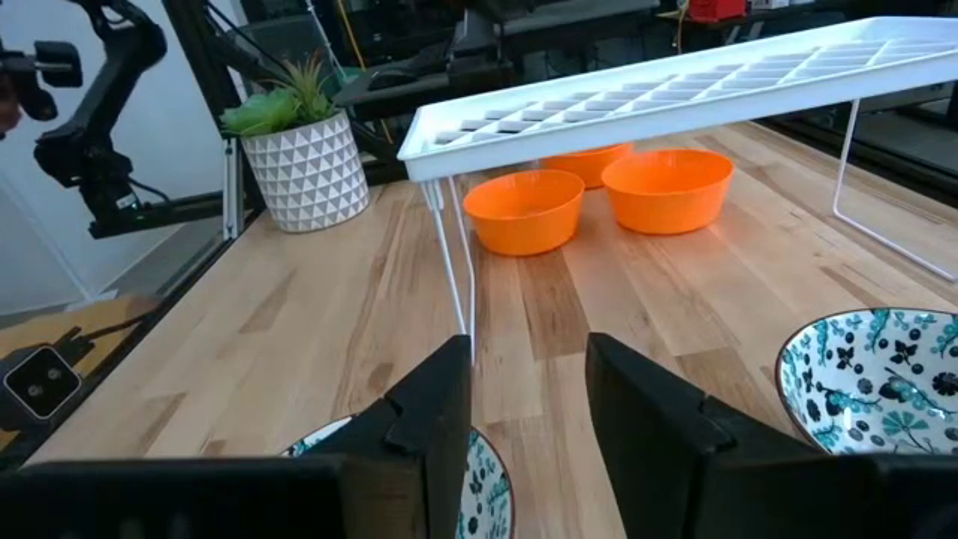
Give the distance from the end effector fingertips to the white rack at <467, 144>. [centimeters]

17.0 centimeters

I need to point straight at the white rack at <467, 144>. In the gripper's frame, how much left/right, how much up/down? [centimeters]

2.1 centimeters left, 2.8 centimeters up

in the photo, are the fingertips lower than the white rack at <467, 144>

yes

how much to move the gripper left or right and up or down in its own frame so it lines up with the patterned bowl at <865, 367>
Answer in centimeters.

17.5 centimeters right, 7.1 centimeters down

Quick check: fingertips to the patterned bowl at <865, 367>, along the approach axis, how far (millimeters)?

106 millimeters

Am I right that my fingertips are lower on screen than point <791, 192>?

yes

